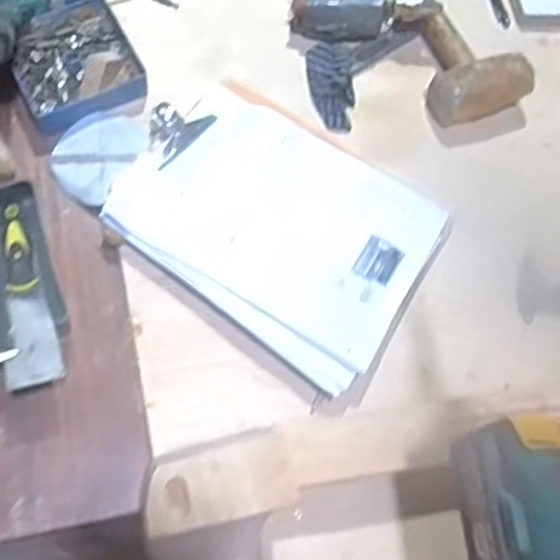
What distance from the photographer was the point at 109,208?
0.699 meters

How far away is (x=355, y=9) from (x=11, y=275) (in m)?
0.478

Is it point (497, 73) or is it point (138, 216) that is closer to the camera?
point (138, 216)

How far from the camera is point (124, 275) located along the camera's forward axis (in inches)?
27.59

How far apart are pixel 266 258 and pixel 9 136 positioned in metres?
0.315

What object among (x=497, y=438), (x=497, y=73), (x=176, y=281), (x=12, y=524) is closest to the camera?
(x=497, y=438)

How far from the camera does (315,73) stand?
2.611 feet

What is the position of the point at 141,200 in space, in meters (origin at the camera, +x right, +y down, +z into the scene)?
(-0.142, -0.082, 0.715)

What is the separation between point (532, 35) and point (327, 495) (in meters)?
0.595

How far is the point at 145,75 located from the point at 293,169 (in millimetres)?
196

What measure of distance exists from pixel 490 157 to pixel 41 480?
1.885 ft

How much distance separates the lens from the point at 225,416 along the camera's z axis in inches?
26.42

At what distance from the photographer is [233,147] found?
2.491ft

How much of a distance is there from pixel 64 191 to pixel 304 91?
297 mm

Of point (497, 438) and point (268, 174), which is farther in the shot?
point (268, 174)

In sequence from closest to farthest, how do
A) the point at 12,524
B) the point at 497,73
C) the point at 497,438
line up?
the point at 497,438 < the point at 12,524 < the point at 497,73

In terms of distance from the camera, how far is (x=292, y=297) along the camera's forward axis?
706 mm

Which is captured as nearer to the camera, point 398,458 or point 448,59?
point 398,458

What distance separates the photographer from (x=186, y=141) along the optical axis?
0.746 m

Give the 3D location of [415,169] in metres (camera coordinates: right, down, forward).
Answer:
(0.146, -0.124, 0.793)

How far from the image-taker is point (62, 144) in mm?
735

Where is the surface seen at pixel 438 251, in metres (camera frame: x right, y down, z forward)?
(0.161, -0.033, 0.764)

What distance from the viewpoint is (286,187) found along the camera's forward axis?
755 millimetres
